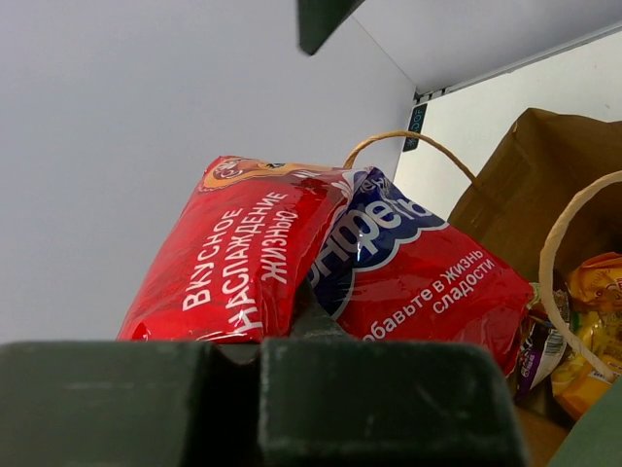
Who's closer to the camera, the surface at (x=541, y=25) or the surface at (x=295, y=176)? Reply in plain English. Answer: The surface at (x=295, y=176) is closer.
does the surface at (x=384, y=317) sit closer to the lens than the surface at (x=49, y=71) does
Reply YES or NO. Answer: YES.
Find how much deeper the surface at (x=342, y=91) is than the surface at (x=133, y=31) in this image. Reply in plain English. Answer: The surface at (x=342, y=91) is 21.8 centimetres farther back.
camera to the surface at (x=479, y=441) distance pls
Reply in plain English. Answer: It's 2.9 centimetres away.
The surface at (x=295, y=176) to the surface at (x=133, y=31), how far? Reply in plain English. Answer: Somewhere around 43.1 centimetres.
